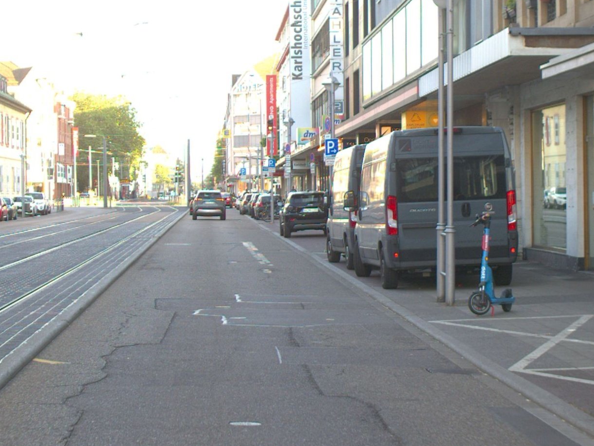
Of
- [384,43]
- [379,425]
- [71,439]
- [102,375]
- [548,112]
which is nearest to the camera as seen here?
[71,439]

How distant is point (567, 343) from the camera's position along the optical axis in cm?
1690

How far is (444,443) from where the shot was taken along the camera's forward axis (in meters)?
10.4

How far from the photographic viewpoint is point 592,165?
1163 inches

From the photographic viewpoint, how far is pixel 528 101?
34.9 metres

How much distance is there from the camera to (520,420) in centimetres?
1145

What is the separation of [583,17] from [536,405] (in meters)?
19.0

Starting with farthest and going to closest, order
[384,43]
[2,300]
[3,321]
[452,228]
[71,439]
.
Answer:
[384,43] > [452,228] > [2,300] > [3,321] > [71,439]

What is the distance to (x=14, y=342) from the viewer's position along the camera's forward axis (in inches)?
621

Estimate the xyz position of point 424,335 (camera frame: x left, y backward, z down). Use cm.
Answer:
(-140, -1845, 124)

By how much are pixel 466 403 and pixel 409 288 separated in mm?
13440

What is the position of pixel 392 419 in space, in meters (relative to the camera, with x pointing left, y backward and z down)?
(-0.66, -11.57, 1.35)

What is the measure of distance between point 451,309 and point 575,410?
983 cm

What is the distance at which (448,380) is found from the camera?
14.1 metres

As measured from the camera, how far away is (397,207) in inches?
1026

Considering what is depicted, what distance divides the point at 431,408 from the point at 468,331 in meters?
6.65

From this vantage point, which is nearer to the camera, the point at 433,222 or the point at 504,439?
the point at 504,439

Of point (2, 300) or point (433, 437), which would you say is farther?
point (2, 300)

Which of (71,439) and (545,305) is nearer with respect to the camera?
(71,439)

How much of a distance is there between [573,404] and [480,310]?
9168 mm

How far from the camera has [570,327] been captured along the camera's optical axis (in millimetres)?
18759

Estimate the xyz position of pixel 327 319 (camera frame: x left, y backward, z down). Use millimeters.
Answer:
(-371, -20176, 1156)

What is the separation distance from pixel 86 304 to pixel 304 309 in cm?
295
